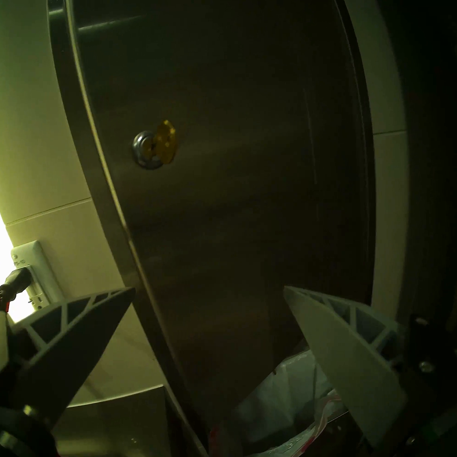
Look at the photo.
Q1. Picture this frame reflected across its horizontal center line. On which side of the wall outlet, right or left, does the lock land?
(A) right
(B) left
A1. (A)

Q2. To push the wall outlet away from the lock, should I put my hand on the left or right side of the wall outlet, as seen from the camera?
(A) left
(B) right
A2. (B)

